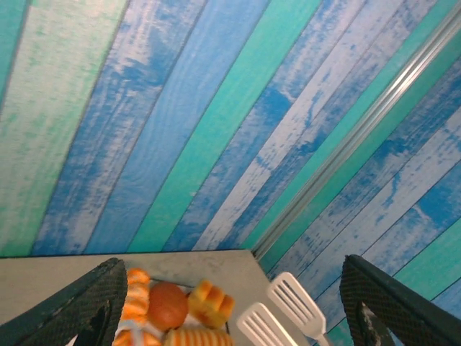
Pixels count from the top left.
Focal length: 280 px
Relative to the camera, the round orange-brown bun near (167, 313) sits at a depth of 52.5 centimetres.
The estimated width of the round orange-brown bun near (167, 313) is 7.6 centimetres.
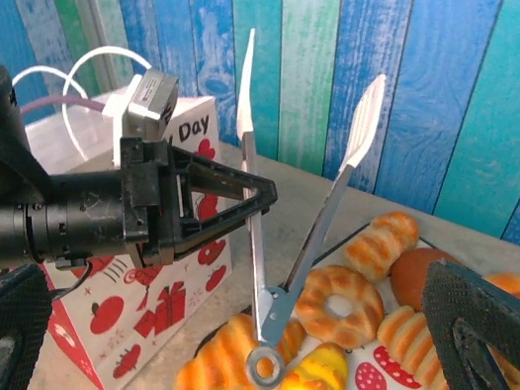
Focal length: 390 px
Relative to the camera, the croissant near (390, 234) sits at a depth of 50.4 centimetres.
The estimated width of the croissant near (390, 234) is 5.2 centimetres.
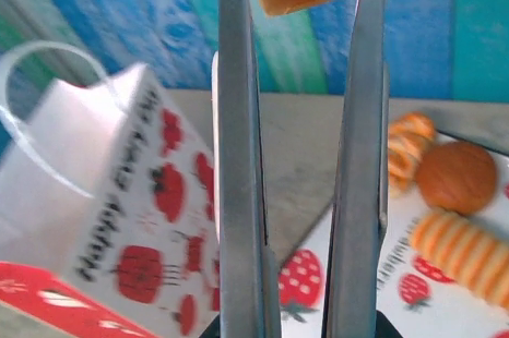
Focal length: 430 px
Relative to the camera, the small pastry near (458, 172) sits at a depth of 47.8 centimetres.
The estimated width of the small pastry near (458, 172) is 8.7 centimetres.
